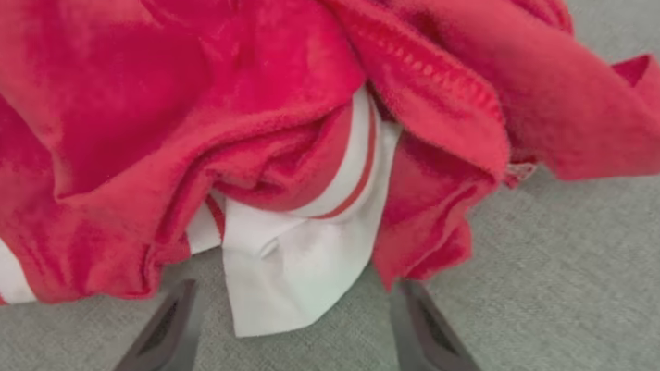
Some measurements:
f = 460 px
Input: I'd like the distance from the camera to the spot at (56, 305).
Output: 138 mm.
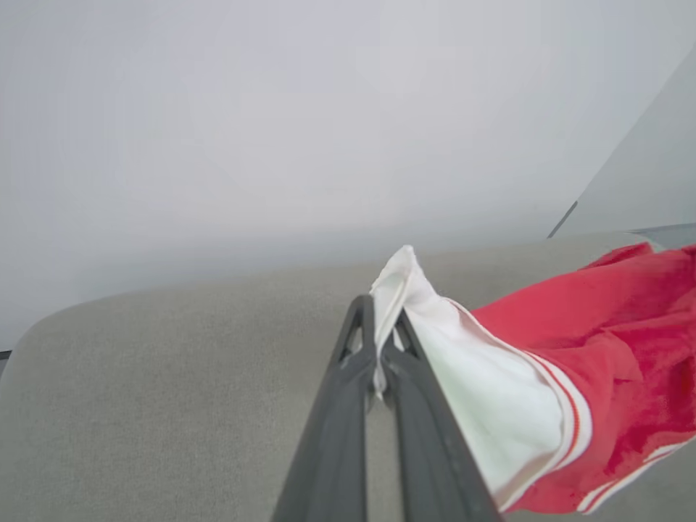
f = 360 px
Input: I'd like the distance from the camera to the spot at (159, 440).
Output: 396 mm.
